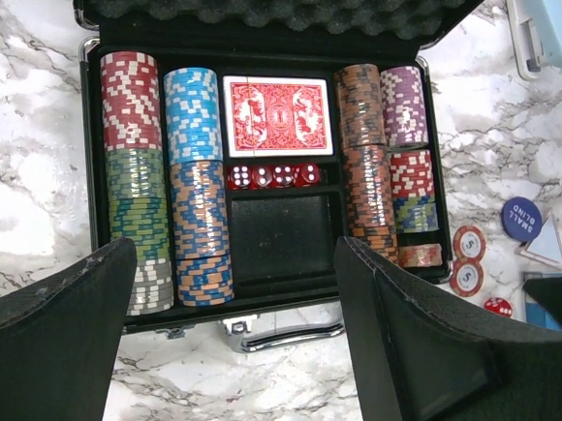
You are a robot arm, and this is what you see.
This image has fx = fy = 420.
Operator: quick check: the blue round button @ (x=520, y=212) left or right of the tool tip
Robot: Right
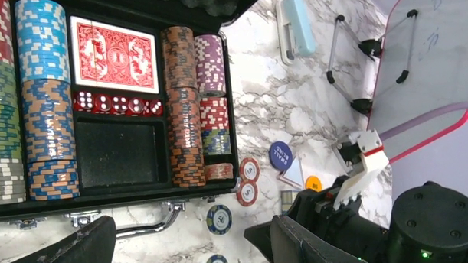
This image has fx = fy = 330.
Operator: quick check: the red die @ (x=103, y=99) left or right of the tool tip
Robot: Left
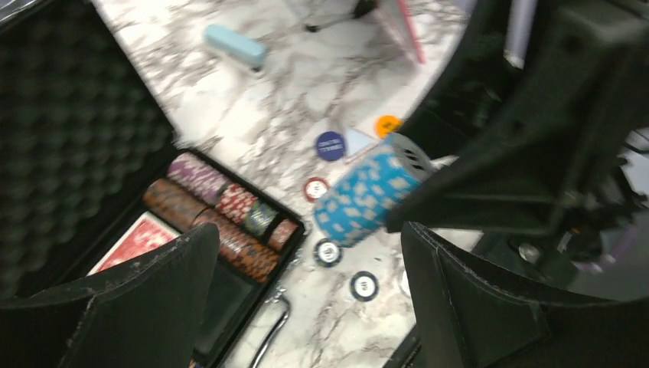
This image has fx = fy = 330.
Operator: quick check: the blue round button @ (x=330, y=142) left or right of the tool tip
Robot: Right
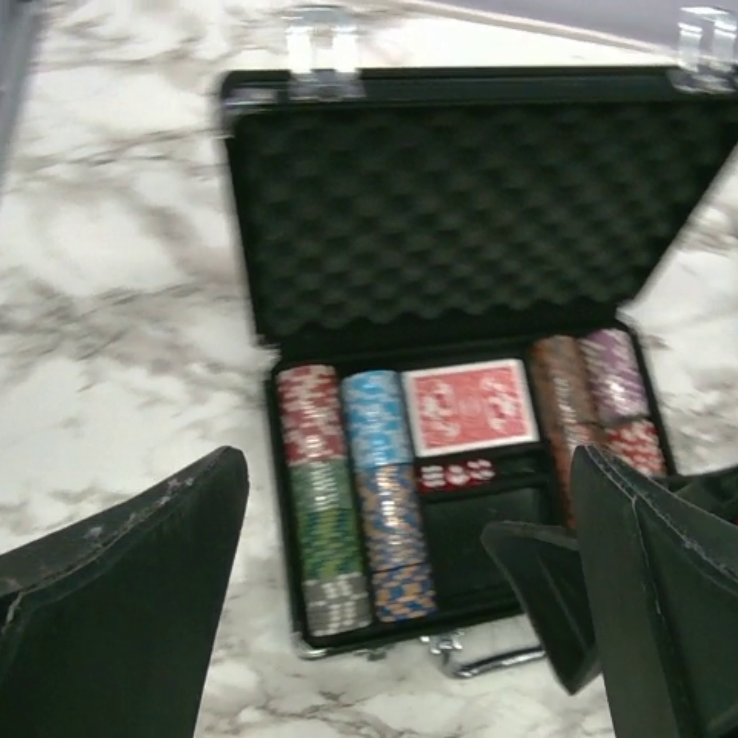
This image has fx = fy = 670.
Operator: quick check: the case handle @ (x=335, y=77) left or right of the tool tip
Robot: Left
